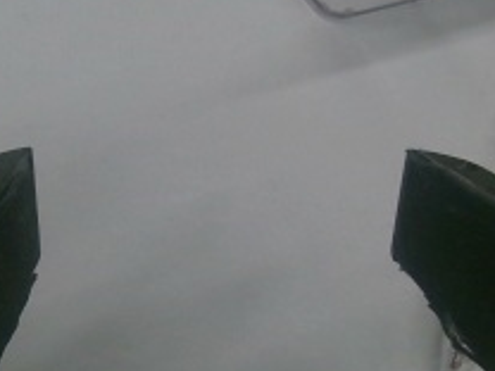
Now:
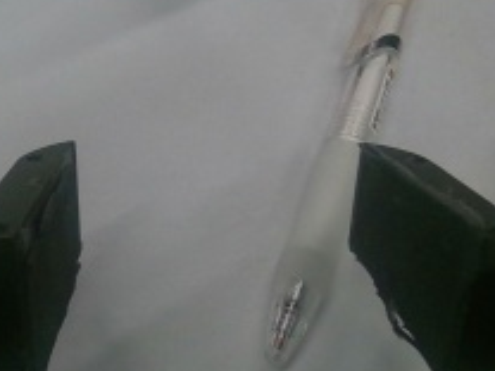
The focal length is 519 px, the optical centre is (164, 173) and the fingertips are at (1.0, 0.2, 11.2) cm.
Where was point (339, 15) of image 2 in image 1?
out of view
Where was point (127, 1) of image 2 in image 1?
[304, 55]
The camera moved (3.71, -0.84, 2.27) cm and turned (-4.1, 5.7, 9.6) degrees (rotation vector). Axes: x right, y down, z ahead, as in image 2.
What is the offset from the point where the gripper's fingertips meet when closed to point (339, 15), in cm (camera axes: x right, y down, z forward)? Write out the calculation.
In image 1: out of view, so can't triangulate
Depth by eye ≈ 16.3 cm
Right of the camera = (x − centre x) × depth ÷ focal length = (339 − 164) × 16.3 ÷ 519 = 5.5 cm
Down from the camera = (y − centre y) × depth ÷ focal length = (15 − 173) × 16.3 ÷ 519 = -5.0 cm
Offset = (right, down, depth) − fingertips = (5.5, -5.0, 16.3) − (1.0, 0.2, 11.2) = (4.5, -5.2, 5.1) cm
If I closed now, would that point be between the fingertips? no
